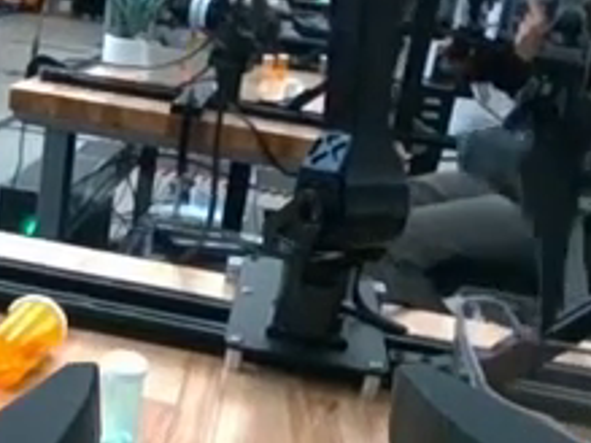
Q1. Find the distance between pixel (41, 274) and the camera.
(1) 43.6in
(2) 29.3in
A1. 2

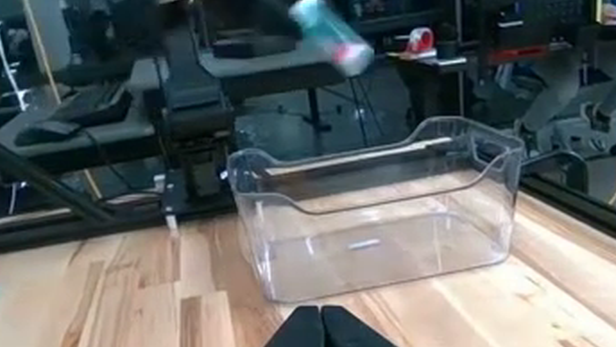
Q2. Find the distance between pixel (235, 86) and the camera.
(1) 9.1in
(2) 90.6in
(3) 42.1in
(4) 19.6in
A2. 3

